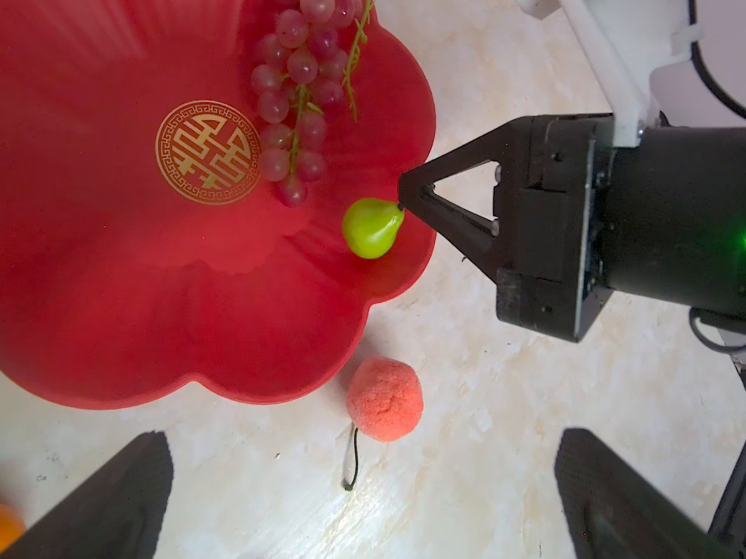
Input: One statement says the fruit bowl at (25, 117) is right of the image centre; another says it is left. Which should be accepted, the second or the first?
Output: the second
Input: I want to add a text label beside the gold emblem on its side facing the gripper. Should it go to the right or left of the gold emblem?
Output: right
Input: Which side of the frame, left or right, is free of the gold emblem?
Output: right
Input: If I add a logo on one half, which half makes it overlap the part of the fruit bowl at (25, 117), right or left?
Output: left
